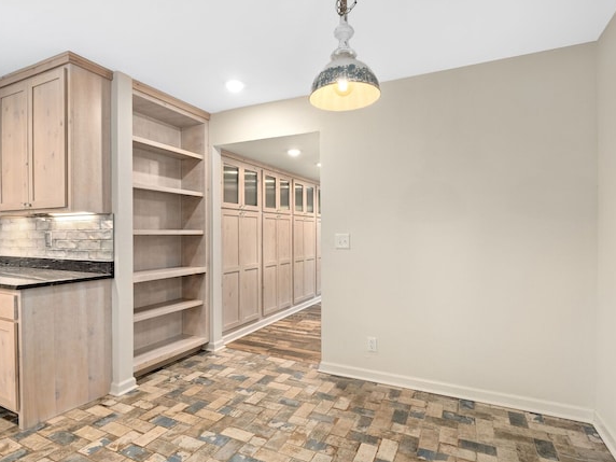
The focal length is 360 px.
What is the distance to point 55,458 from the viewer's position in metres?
1.91

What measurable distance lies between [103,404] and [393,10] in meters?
3.21

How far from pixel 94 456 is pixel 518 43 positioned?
3.60 m

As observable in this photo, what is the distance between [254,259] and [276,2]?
3089 mm

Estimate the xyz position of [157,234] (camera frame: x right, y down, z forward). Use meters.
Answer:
(-1.32, 0.03, 3.11)

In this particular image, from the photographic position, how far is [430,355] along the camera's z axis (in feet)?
9.19

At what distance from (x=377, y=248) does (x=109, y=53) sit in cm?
243

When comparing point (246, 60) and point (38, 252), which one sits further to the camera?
point (38, 252)

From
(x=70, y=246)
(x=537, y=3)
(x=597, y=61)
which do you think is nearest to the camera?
(x=537, y=3)

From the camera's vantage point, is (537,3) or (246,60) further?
(246,60)

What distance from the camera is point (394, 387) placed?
287 cm

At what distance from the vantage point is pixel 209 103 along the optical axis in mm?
3403

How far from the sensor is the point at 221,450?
6.60 ft

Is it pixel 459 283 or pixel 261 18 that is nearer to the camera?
pixel 261 18

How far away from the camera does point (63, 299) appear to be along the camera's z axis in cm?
241

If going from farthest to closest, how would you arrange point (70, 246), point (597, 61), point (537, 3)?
point (70, 246) → point (597, 61) → point (537, 3)

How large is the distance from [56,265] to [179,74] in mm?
1905

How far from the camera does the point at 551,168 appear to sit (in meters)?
2.48

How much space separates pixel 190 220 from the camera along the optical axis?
3719 millimetres

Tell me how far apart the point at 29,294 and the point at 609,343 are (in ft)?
11.7

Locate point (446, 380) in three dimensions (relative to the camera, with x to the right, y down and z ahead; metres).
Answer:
(1.05, 1.14, 2.75)

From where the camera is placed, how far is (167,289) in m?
3.61

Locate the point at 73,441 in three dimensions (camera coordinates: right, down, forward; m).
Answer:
(-1.40, 1.26, 2.07)
